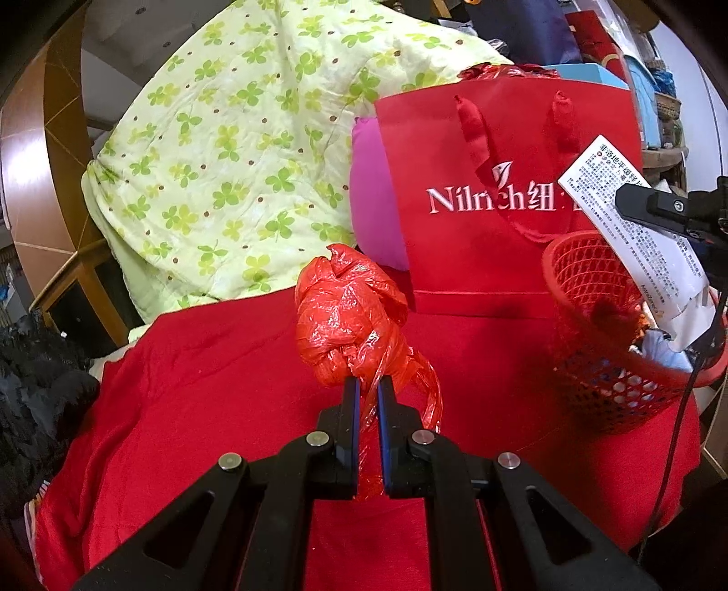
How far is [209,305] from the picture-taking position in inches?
26.01

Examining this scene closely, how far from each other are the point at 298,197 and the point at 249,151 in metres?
0.257

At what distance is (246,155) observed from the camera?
79.3 cm

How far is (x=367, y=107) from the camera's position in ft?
1.885

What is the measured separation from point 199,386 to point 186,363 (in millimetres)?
104

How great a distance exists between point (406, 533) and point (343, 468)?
0.626 ft

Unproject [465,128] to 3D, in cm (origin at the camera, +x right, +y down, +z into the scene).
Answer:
(11.6, -20.7, 25.1)

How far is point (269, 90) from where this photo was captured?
0.711 m

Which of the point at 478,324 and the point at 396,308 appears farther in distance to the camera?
the point at 478,324

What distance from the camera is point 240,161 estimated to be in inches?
31.24

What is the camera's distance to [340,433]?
83 mm

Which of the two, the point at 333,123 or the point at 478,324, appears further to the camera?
the point at 333,123

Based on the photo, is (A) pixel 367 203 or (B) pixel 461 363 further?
(A) pixel 367 203

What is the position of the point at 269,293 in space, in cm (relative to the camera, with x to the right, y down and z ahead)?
(-25.0, -4.8, 71.5)

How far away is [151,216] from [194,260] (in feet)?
0.918

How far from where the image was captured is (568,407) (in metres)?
0.229

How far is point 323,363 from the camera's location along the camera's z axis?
0.121m
